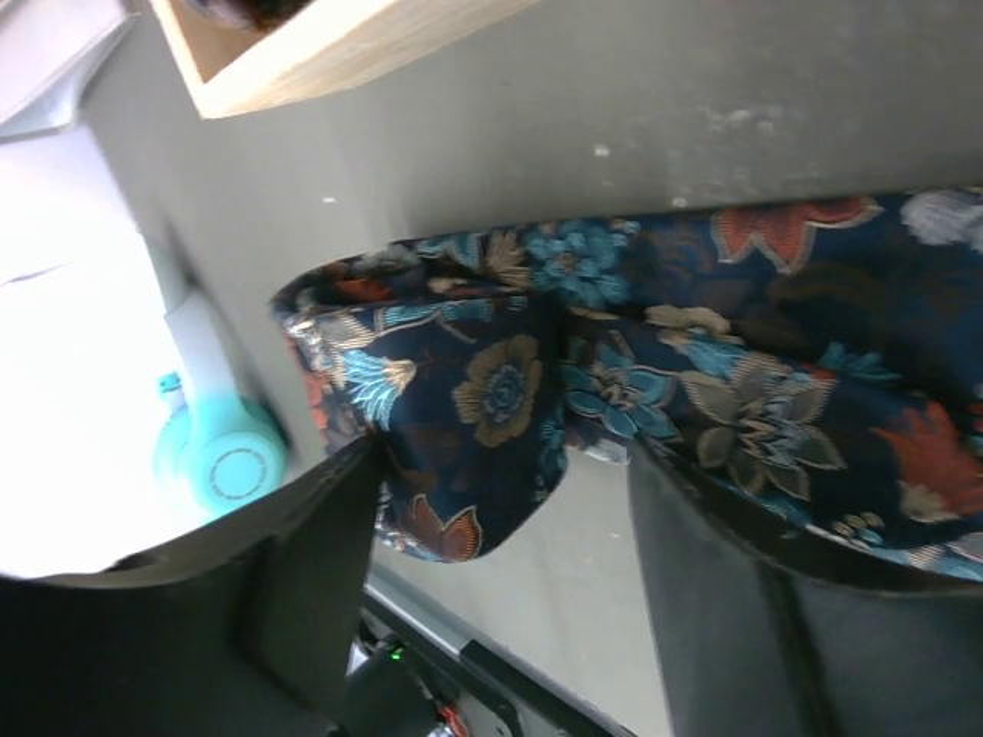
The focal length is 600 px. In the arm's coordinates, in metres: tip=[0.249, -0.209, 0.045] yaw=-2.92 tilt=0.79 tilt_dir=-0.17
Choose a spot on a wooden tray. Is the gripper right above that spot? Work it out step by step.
Wooden tray: at (335, 45)
Where the gripper would land: (503, 446)
Gap right in the picture ≈ -0.024 m
Gap up in the picture ≈ 0.088 m
Picture right, in the arm's axes = (cos(yaw), sin(yaw)) = (cos(-2.92), sin(-2.92)) = (-0.976, -0.220)
Picture up, in the arm's axes = (-sin(yaw), cos(yaw)) = (0.220, -0.976)
Move = gap right × picture right + gap up × picture up = -0.024 × (-0.976, -0.220) + 0.088 × (0.220, -0.976) = (0.043, -0.081) m
Target = tip + move = (0.249, -0.209) + (0.043, -0.081) = (0.292, -0.290) m
Length of the move = √(0.043² + (-0.081)²) = 0.092 m
Lined up (within 0.02 m)? 0.092 ≥ 0.02, so no
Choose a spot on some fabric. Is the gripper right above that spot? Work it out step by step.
Fabric: at (793, 346)
Where the gripper would land: (503, 446)
Gap right in the picture ≈ 0.052 m
Gap up in the picture ≈ 0.039 m
Picture right, in the arm's axes = (cos(yaw), sin(yaw)) = (cos(-2.92), sin(-2.92)) = (-0.976, -0.220)
Picture up, in the arm's axes = (-sin(yaw), cos(yaw)) = (0.220, -0.976)
Move = gap right × picture right + gap up × picture up = 0.052 × (-0.976, -0.220) + 0.039 × (0.220, -0.976) = (-0.042, -0.050) m
Target = tip + move = (0.249, -0.209) + (-0.042, -0.050) = (0.207, -0.259) m
Length of the move = √((-0.042)² + (-0.050)²) = 0.065 m
Lined up (within 0.02 m)? 0.065 ≥ 0.02, so no
